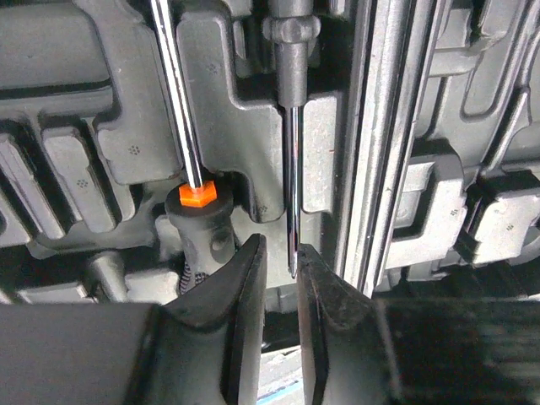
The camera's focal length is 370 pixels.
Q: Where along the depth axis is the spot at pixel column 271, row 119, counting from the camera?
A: 12 cm
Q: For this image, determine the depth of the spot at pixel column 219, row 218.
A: 13 cm
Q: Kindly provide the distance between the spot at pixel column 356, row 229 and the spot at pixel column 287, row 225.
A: 3 cm
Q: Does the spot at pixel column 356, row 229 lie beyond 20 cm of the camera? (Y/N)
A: N
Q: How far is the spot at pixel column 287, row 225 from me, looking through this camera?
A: 15 cm
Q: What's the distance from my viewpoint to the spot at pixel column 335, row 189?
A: 14 cm
